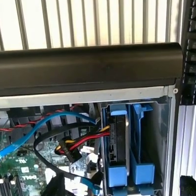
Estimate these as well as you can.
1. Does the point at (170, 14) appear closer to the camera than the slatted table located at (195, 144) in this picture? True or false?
true
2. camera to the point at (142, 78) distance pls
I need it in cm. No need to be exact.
Seen from the camera, the point at (142, 78) lies at a depth of 17 cm.
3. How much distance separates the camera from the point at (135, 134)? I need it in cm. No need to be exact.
The distance between the lens and the point at (135, 134) is 24 cm.
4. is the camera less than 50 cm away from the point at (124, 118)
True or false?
true
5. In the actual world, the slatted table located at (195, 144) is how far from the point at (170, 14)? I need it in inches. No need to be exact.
Going straight from the slatted table located at (195, 144) to the point at (170, 14) covers 10 in.
